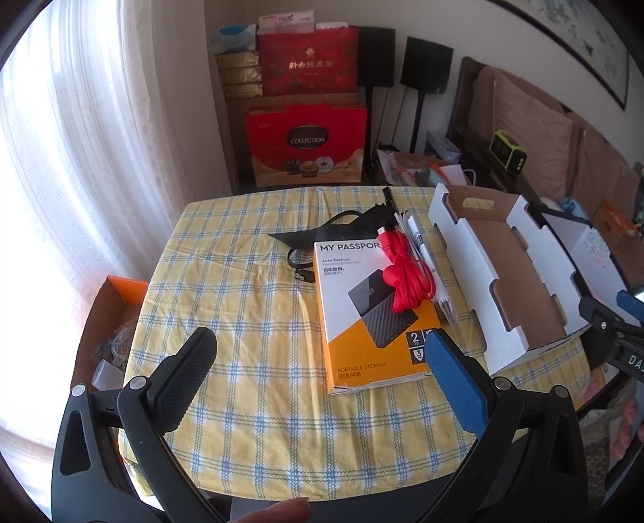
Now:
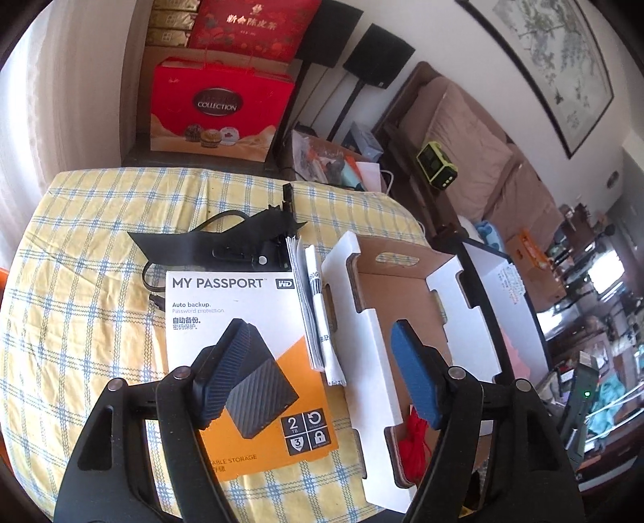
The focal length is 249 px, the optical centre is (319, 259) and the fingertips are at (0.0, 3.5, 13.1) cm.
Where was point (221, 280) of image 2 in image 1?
[355, 244]
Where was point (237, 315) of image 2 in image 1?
[369, 264]
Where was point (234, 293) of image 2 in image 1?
[365, 252]
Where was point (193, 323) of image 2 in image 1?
[339, 270]
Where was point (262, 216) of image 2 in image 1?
[372, 211]
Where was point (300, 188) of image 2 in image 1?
[396, 189]
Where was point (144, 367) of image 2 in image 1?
[292, 320]
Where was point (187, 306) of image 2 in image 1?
[333, 261]
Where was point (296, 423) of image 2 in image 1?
[417, 337]
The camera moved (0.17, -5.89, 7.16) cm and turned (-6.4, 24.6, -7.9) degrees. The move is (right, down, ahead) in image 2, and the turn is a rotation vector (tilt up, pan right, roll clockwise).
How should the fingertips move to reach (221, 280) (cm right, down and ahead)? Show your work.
Same point in image 1: (355, 244)
Lens distortion: small
Corrected for the turn = (355, 244) rotated by (6.4, -24.6, 7.9) degrees = (250, 212)
Disparity in y = 212 - 280 = -68 px
Pixels from centre = 212 - 259 = -47 px
Depth = (focal length * move down - pixels from centre * move ahead) / disparity = (249 * (-5.89) - (-47) * 7.16) / (-68) = (-1466.61 - (-336.52)) / (-68) = -1130.09 / (-68) = 16.6 cm
Right of the camera ~ -7.0 cm
Down from the camera ~ 1.5 cm
From the fingertips = (right, down, depth) - fingertips = (-7.0, 1.5, 16.6) - (0.0, 3.5, 13.1) = (-7.0, -2.0, 3.5) cm
Would closing now pinch that exact spot? no
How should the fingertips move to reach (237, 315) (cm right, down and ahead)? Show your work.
Same point in image 1: (369, 264)
Lens distortion: small
Corrected for the turn = (369, 264) rotated by (6.4, -24.6, 7.9) degrees = (261, 235)
Disparity in y = 235 - 315 = -80 px
Pixels from centre = 235 - 259 = -24 px
Depth = (focal length * move down - pixels from centre * move ahead) / disparity = (249 * (-5.89) - (-24) * 7.16) / (-80) = (-1466.61 - (-171.84)) / (-80) = -1294.77 / (-80) = 16.2 cm
Right of the camera ~ -5.7 cm
Down from the camera ~ 3.8 cm
From the fingertips = (right, down, depth) - fingertips = (-5.7, 3.8, 16.2) - (0.0, 3.5, 13.1) = (-5.7, 0.3, 3.1) cm
Would closing now pinch that exact spot? no
